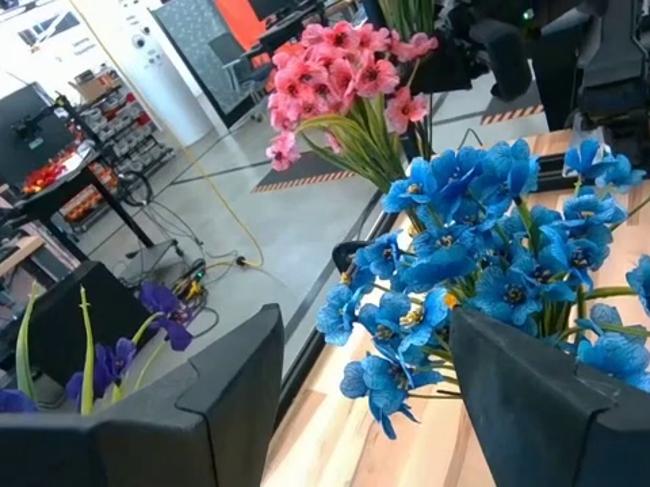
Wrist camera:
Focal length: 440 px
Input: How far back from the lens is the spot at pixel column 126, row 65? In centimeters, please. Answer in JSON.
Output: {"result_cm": 540.1}
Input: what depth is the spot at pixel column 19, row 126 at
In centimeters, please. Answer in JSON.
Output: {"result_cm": 273.6}
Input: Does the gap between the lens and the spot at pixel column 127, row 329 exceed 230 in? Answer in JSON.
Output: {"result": false}
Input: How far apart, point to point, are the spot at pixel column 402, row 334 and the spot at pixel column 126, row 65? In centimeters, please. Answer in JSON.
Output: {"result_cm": 618.7}
